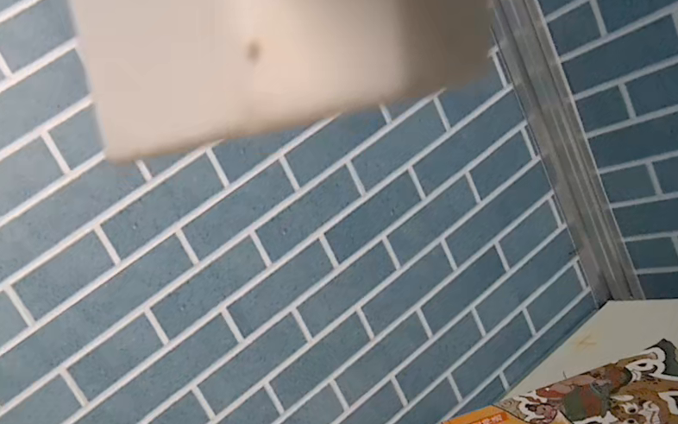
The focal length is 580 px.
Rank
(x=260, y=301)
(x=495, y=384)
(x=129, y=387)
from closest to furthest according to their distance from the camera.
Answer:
(x=129, y=387), (x=260, y=301), (x=495, y=384)

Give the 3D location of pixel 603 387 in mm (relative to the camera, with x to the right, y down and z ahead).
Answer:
(234, 153, 570)

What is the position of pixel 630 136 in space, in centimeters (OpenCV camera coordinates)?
(28.4, -5.8, 70.7)

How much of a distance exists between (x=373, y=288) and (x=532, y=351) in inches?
9.58

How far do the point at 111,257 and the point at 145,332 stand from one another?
7.0 cm

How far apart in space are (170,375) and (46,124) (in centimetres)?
23.1

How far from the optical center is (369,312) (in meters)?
0.63

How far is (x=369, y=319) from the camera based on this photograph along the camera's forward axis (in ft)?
2.06

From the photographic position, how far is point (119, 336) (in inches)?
19.15

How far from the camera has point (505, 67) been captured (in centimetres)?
75.5

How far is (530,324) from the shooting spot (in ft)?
2.48

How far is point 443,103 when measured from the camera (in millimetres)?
712

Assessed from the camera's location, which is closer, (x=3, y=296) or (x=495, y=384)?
(x=3, y=296)

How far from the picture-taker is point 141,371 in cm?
49.2

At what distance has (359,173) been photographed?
641 mm

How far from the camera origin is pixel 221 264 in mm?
549

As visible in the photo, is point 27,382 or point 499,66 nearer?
point 27,382

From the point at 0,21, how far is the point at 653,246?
0.69 meters

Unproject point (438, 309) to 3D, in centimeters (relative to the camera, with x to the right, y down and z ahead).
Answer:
(10.6, 10.6, 67.8)

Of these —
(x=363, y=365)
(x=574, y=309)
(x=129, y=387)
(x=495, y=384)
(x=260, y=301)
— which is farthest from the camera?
(x=574, y=309)

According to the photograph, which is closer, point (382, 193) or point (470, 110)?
point (382, 193)

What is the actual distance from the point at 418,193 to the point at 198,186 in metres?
0.25

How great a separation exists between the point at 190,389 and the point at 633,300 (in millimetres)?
536
